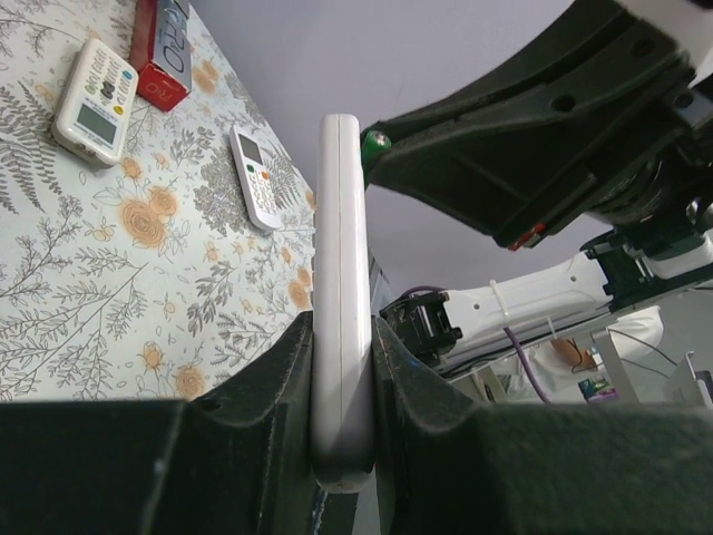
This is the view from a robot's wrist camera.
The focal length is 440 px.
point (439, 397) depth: 7.8 cm
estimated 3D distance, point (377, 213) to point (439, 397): 72.4 cm
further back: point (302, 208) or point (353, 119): point (302, 208)
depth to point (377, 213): 79.0 cm
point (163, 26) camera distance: 44.4 cm
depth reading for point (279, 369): 9.3 cm
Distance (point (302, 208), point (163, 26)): 29.5 cm
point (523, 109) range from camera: 17.0 cm
